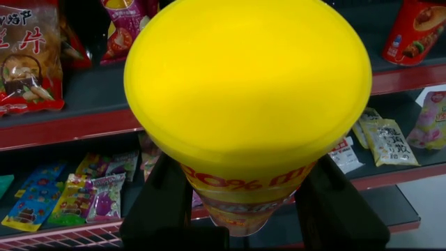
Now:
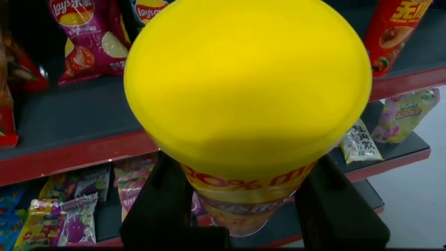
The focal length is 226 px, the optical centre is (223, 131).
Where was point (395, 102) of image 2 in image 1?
[436, 103]
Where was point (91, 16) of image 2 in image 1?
[132, 1]
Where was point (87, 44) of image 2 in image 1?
[127, 27]
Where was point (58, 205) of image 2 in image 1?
[90, 181]
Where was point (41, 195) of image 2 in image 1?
[77, 171]
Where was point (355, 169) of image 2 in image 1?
[384, 172]
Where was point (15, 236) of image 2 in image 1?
[54, 204]
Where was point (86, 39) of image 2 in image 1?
[126, 21]
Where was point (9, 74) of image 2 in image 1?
[61, 52]
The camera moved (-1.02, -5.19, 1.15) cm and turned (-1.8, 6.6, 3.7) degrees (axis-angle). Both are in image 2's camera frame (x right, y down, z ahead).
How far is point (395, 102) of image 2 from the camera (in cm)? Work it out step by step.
Same point in image 1: (436, 103)
Lens distortion: small
With the camera's turn undone = (436, 103) rotated by (1.8, -6.6, -3.7) degrees = (390, 87)
Shift in y = 87 - 102 = -15 px
Pixels from centre = 87 - 131 = -44 px
Depth = (focal length * move down - pixels from centre * move ahead) / shift = (226 * (-5.19) - (-44) * 1.15) / (-15) = (-1172.94 - (-50.6)) / (-15) = -1122.34 / (-15) = 74.8 cm
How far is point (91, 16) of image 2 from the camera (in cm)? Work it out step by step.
Same point in image 1: (132, 1)
Lens distortion: small
With the camera's turn undone = (132, 1) rotated by (1.8, -6.6, -3.7) degrees = (89, -9)
Shift in y = -9 - 16 = -25 px
Pixels from centre = -9 - 131 = -140 px
Depth = (focal length * move down - pixels from centre * move ahead) / shift = (226 * (-5.19) - (-140) * 1.15) / (-25) = (-1172.94 - (-161)) / (-25) = -1011.94 / (-25) = 40.5 cm
